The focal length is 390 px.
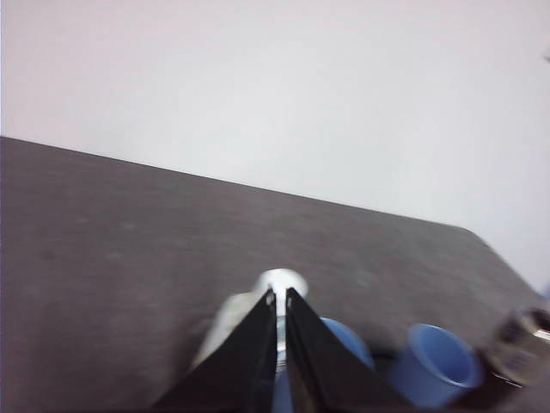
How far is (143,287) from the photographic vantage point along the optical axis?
0.504m

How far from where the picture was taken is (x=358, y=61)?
755 mm

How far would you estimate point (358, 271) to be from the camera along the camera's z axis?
746mm

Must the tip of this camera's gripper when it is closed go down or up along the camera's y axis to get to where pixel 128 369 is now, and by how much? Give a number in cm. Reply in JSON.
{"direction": "down", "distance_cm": 13.9}

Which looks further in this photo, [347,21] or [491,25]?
[491,25]

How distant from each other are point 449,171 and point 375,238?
0.303 m

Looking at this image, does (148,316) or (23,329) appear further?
(148,316)

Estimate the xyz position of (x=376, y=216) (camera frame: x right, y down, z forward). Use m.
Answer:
(0.243, 0.023, 0.995)

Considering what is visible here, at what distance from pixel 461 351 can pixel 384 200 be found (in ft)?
1.844

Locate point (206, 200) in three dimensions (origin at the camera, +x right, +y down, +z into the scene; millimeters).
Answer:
(-142, -14, 737)

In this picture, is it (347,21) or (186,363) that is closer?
(186,363)

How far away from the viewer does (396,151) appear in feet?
3.022

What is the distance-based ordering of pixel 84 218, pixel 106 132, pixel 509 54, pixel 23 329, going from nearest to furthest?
pixel 23 329 < pixel 84 218 < pixel 106 132 < pixel 509 54

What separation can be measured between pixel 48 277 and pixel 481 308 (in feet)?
2.580

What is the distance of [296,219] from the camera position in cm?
81.4

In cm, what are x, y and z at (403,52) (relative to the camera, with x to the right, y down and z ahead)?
(24.0, -30.7, 77.4)

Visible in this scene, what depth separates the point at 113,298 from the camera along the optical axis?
0.473m

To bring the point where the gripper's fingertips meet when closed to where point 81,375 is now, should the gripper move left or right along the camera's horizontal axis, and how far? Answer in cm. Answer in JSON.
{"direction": "left", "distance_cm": 19.8}

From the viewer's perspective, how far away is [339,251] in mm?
777

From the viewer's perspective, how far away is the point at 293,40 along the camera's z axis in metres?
0.693

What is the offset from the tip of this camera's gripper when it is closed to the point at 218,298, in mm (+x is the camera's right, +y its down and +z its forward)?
(-88, 98, 419)

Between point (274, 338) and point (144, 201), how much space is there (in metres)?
0.600

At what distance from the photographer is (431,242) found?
3.280 feet

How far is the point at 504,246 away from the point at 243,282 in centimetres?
106.1

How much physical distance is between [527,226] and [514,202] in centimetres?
15.7

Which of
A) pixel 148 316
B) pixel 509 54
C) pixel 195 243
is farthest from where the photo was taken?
pixel 509 54

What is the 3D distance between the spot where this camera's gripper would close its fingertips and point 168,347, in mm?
374
